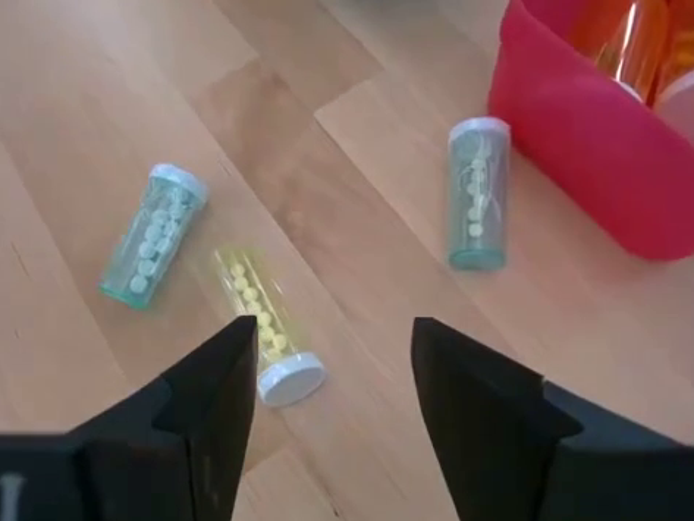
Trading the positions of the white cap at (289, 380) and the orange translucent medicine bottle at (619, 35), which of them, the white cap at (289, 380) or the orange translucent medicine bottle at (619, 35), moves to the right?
the white cap
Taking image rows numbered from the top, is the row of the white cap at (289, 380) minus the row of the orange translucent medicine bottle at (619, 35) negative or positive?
positive
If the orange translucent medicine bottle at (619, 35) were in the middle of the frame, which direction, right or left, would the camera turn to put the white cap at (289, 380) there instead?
left
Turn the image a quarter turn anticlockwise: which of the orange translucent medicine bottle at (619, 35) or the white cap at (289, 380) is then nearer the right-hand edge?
the white cap
